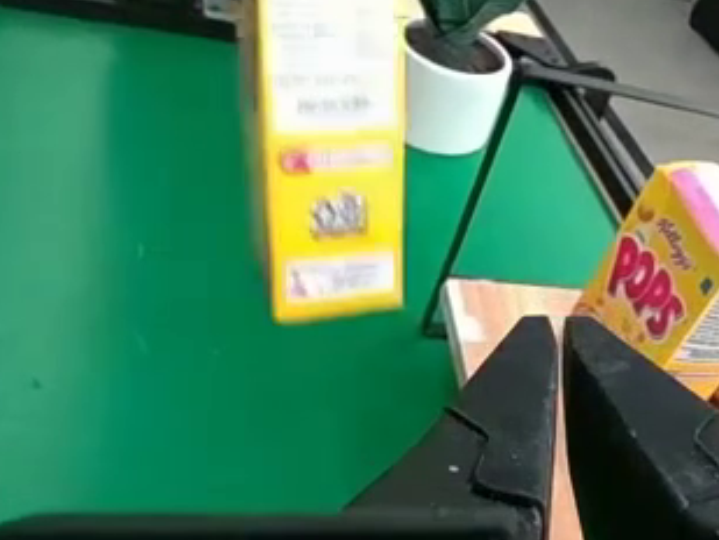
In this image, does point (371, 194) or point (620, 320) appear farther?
point (620, 320)

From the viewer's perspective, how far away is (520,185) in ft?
2.003

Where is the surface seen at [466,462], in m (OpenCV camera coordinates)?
(0.009, 0.017, 0.066)

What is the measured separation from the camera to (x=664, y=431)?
0.223ft

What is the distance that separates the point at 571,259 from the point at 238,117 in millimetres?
272

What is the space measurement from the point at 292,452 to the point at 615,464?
0.320 m

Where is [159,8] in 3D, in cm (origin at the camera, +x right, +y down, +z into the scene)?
(-16.3, -21.8, 66.1)

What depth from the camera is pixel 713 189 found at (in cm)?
31.7

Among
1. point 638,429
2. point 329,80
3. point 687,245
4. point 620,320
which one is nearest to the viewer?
point 638,429

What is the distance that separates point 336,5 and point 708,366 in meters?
0.232

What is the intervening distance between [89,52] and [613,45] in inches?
129.32

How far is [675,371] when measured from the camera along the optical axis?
1.073 feet

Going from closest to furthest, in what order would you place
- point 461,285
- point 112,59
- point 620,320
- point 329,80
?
point 329,80 → point 620,320 → point 461,285 → point 112,59

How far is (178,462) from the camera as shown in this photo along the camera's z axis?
1.214 ft

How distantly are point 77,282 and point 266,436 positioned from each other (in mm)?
139

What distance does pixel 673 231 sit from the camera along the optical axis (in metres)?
0.325

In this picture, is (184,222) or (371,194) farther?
(184,222)

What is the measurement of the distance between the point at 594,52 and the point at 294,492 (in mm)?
3337

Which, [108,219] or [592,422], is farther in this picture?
[108,219]

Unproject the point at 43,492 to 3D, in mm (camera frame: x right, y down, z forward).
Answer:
(-129, 92, 350)

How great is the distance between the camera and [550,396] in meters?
0.078

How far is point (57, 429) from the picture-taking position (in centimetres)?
37.2

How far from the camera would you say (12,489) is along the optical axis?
1.145ft
